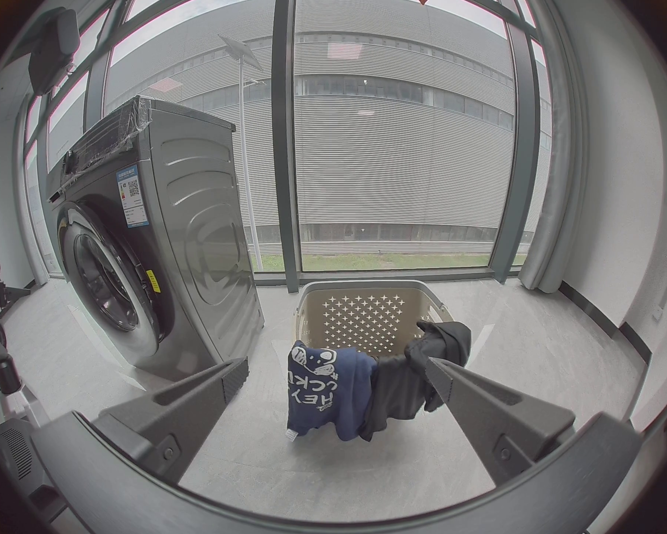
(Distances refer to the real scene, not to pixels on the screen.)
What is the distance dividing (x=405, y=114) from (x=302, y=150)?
58.8 centimetres

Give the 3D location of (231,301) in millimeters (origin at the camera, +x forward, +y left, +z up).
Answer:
(561, 324, -111)

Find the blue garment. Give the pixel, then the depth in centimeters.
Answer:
(328,389), 34.5 centimeters

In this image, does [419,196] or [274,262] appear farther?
[274,262]

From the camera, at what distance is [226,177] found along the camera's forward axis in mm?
510

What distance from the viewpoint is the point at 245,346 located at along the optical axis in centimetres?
64.2

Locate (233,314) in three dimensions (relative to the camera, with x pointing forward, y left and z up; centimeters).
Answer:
(57.1, 32.4, -15.4)

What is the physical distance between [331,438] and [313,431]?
0.182 feet

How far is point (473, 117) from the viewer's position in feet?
2.598

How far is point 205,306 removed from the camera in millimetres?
428

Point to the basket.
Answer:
(369,315)

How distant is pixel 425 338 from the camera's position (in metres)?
0.368

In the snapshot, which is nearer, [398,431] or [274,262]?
[398,431]

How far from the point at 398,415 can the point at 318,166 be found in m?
1.088

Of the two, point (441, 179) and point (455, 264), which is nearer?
point (441, 179)

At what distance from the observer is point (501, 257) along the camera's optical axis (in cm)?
113.7

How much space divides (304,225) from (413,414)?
1006mm

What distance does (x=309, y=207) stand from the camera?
1.046 m

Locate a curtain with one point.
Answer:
(560, 163)

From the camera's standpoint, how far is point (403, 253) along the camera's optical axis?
1204 mm
